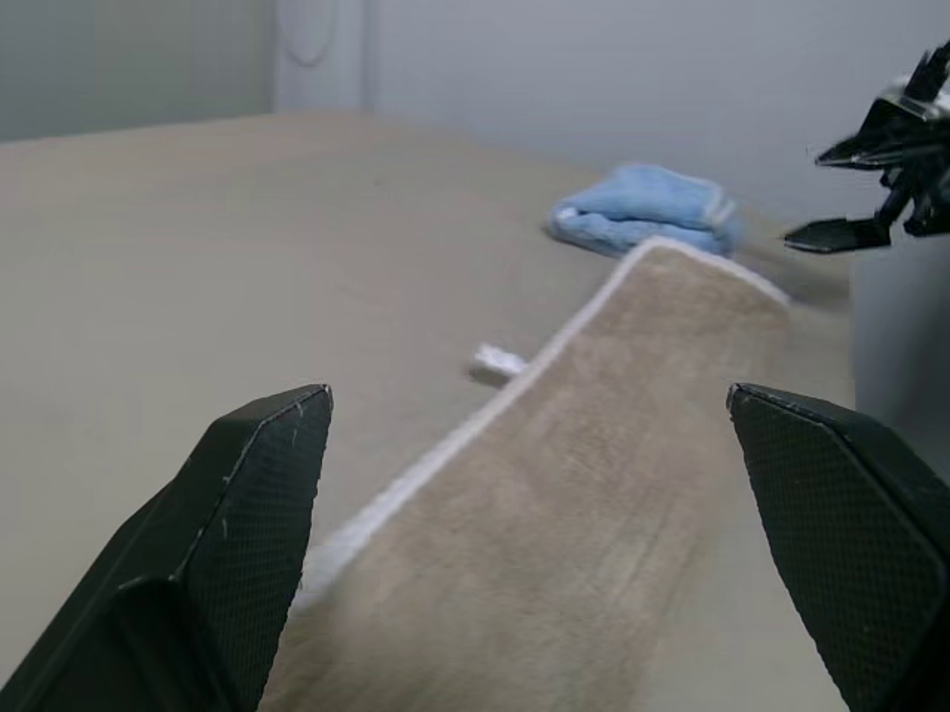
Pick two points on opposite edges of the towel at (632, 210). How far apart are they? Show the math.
True size: about 16.3 cm
Endpoints: (554, 211), (735, 209)
Size in pixels = sqrt((735 - 554)^2 + (211 - 209)^2) = 181 px
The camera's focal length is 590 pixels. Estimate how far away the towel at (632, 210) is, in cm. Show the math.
Distance from the camera = focal length * true size / size in pixels = 590 * 16.3 / 181 = 53.1 cm
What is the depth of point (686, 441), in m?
0.284
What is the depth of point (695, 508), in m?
0.243
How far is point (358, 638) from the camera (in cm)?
17.8
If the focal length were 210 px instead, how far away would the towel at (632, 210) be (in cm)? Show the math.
Distance from the camera = focal length * true size / size in pixels = 210 * 16.3 / 181 = 18.9 cm
